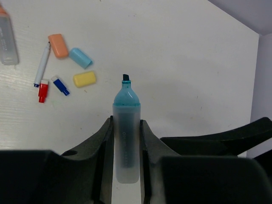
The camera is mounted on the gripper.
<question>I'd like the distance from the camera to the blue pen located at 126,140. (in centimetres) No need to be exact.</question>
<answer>10 cm, roughly.</answer>
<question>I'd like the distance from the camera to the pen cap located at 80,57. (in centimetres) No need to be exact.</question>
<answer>32 cm, roughly.</answer>
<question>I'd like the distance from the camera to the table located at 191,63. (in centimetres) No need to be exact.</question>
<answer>47 cm, roughly.</answer>
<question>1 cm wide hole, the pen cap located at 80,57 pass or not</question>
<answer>No</answer>
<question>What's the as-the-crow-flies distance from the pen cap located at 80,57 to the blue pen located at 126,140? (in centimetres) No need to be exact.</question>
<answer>It comes to 26 cm.</answer>
